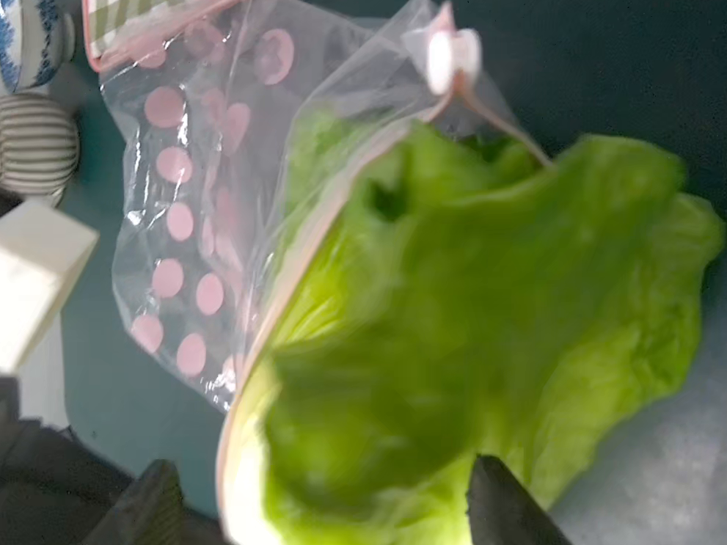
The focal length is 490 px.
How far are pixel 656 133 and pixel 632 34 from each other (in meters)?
0.03

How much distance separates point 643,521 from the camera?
0.18 m

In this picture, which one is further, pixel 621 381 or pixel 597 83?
pixel 597 83

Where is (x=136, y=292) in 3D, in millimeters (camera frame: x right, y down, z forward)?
(-186, 14, 392)

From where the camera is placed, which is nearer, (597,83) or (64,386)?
(597,83)

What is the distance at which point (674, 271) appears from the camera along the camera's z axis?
0.474 feet

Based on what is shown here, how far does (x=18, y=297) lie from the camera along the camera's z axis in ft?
0.34

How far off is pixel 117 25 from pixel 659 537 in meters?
0.45

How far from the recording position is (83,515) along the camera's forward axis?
13.3 cm

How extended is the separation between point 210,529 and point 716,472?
0.15 meters

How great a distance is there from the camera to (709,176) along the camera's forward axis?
153 mm

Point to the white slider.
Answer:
(454, 57)

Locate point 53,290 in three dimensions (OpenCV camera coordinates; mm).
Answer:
(-70, 4, 106)

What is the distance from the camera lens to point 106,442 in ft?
1.73

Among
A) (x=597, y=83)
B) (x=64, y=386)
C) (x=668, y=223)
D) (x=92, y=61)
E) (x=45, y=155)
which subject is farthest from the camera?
(x=64, y=386)

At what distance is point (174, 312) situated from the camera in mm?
365

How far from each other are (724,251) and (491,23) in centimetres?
10.5

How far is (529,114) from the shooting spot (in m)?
0.18
